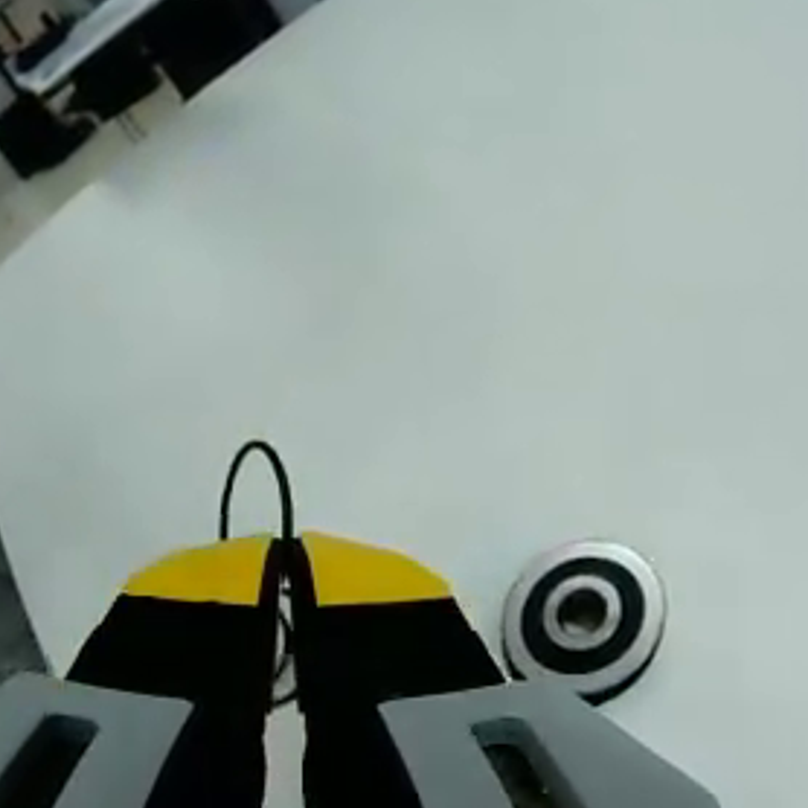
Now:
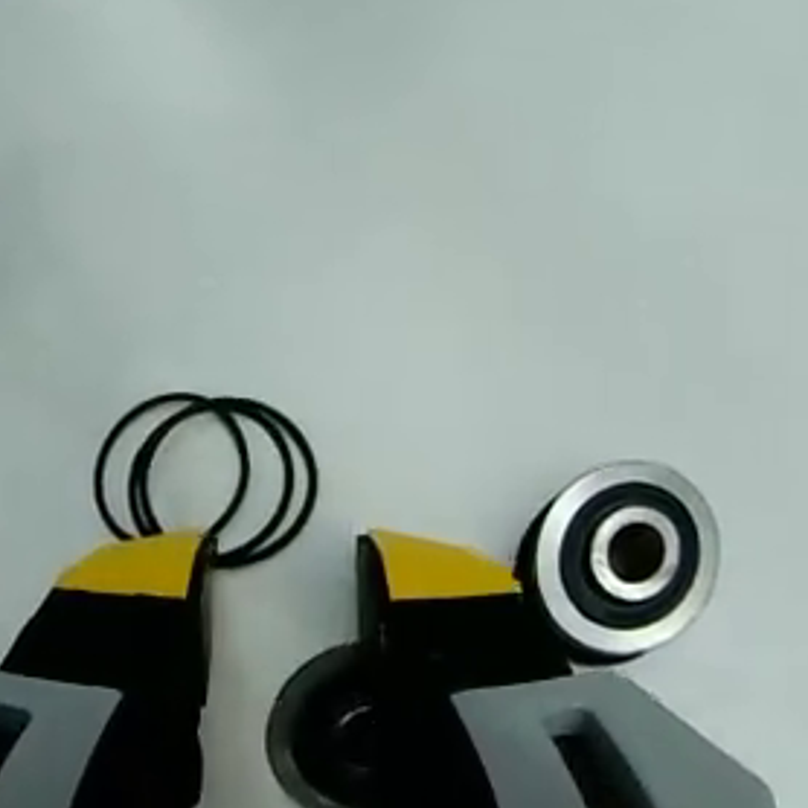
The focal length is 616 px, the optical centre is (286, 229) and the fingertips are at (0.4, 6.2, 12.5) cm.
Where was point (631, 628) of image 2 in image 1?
[580, 672]
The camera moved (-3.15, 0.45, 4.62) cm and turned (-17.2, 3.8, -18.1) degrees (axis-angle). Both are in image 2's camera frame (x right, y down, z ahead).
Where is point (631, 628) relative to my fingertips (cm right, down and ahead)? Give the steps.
In image 1: (580, 672)
Lens distortion: too large to triangulate
Estimated depth ≈ 8.6 cm
Right of the camera ≈ 6.6 cm
Down from the camera ≈ 7.7 cm
From the fingertips = (right, down, depth) − fingertips = (6.6, 7.7, 8.6) − (0.4, 6.2, 12.5) = (6.2, 1.5, -3.9) cm
Would closing now pinch that exact spot? no
